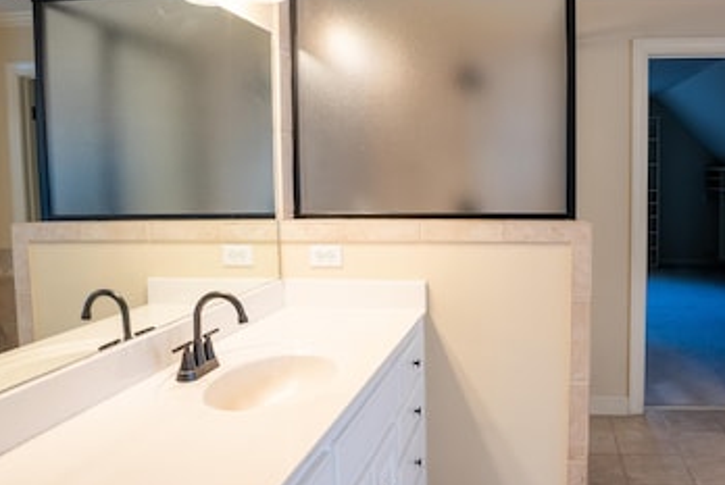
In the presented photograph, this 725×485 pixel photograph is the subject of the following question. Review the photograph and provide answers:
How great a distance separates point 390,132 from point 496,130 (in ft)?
1.30

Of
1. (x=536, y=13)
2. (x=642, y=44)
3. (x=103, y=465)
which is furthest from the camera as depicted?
(x=642, y=44)

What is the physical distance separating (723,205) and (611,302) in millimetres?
5066

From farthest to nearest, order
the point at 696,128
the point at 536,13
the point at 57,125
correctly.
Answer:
the point at 696,128 > the point at 536,13 > the point at 57,125

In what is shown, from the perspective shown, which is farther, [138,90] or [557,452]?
[557,452]

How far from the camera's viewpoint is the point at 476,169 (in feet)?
6.67

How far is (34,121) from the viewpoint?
1.36 meters

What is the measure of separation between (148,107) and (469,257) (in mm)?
1081

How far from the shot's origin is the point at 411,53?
2.05 metres

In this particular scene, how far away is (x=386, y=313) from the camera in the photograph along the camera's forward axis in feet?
6.55

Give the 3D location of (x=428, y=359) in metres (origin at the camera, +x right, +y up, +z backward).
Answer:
(0.26, -0.42, -2.06)

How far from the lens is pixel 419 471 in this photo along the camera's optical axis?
6.41 feet

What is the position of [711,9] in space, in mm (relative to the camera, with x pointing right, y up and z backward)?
(1844, 1242, -2602)

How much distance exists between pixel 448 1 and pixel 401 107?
426 mm

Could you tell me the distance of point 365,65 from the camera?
2099 mm

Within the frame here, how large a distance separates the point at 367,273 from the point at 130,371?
2.70 feet

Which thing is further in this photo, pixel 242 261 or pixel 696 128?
pixel 696 128

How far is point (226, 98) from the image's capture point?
1933 millimetres

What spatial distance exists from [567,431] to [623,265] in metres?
1.29

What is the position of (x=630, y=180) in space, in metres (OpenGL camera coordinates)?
(1.45, 0.34, -2.79)

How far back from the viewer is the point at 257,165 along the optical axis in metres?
2.05

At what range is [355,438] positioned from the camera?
1.34 metres

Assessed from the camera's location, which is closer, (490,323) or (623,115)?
(490,323)
